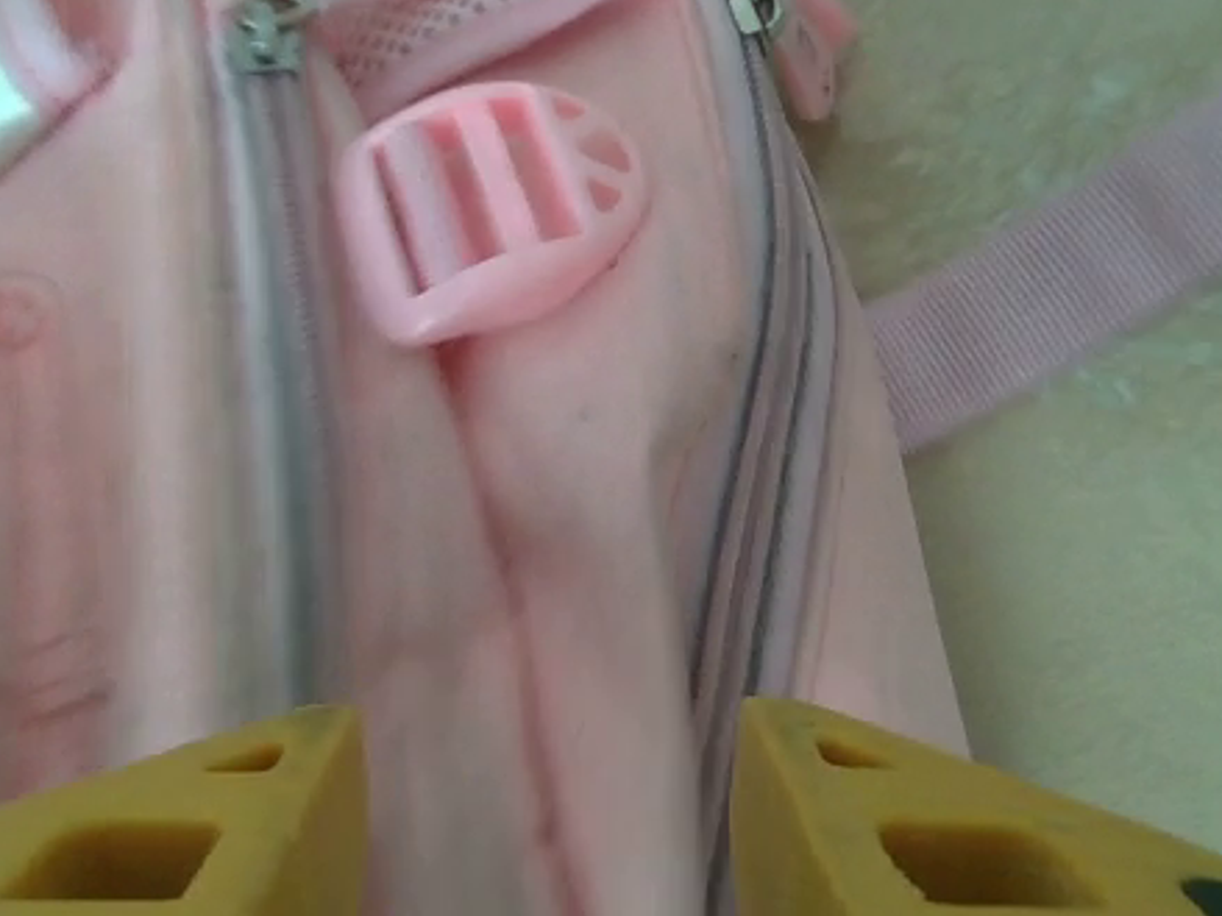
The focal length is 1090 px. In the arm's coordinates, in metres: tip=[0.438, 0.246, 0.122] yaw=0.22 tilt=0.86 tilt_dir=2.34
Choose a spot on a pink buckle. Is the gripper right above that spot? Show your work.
Pink buckle: pixel (491, 199)
Spot straight below the gripper: (704, 746)
Error right in the image ~ -0.019 m
Error up in the image ~ 0.063 m
Image right, in the arm's axes = (cos(yaw), sin(yaw)) = (cos(0.22), sin(0.22)) = (0.976, 0.218)
Image up, in the arm's axes = (-sin(yaw), cos(yaw)) = (-0.218, 0.976)
Move = error right * image right + error up * image up = -0.019 * (0.976, 0.218) + 0.063 * (-0.218, 0.976) = (-0.032, 0.057) m
Target = tip + move = (0.438, 0.246) + (-0.032, 0.057) = (0.406, 0.303) m
Length of the move = sqrt((-0.032)**2 + 0.057**2) = 0.065 m
Lined up (within 0.02 m)? 0.065 >= 0.02, so no
